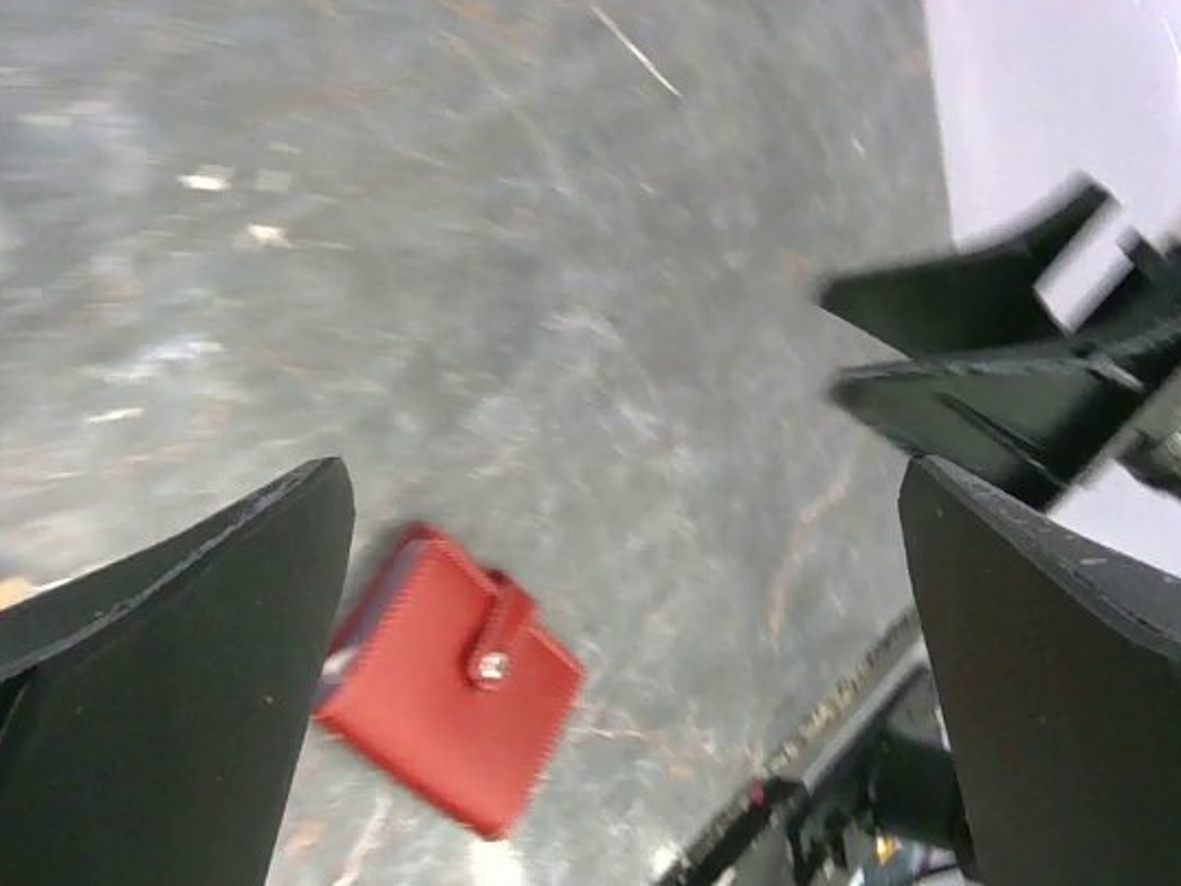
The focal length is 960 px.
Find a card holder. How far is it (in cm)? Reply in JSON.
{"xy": [449, 682], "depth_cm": 34.3}
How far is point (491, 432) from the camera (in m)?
0.38
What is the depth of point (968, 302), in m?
0.40
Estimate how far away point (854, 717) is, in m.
0.61
